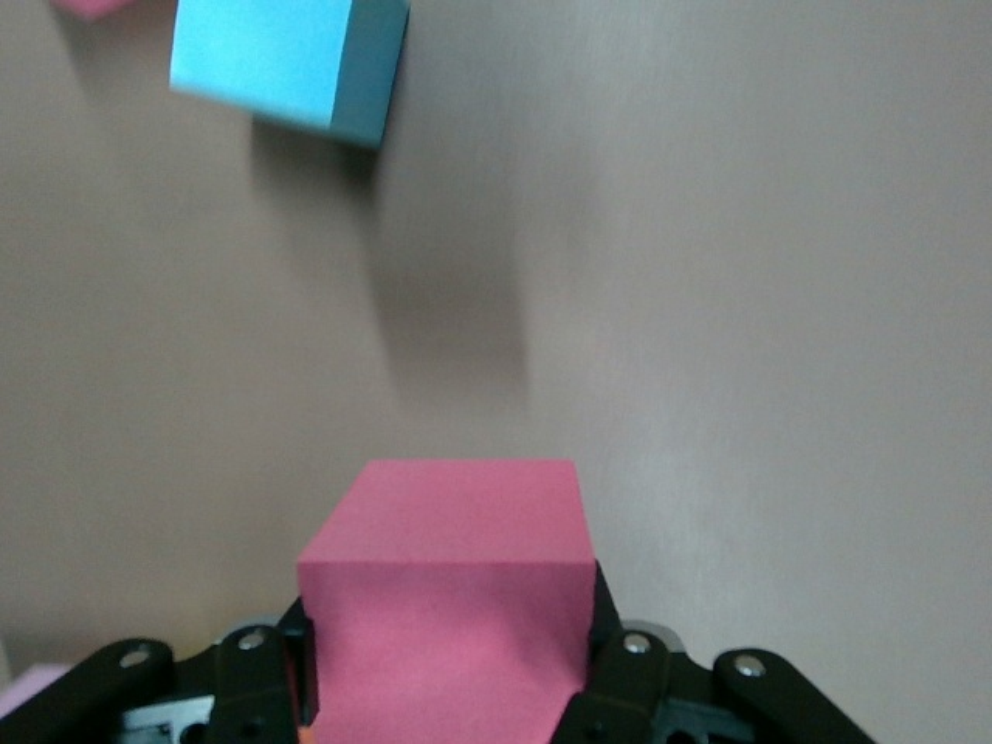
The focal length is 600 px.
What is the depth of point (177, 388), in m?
0.303
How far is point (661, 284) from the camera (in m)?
0.268
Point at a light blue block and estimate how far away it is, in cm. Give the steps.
Pixel: (287, 61)
Opposite edges: (174, 31), (396, 75)
Apparent size = √((396 - 174)² + (75 - 31)²) = 226 px
Physical size ≈ 8.3 cm
Distance = focal length × physical size / apparent size = 600 × 8.3 / 226 = 22.0 cm
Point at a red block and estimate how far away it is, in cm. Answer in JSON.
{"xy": [451, 613], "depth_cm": 12.3}
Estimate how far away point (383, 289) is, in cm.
28.1
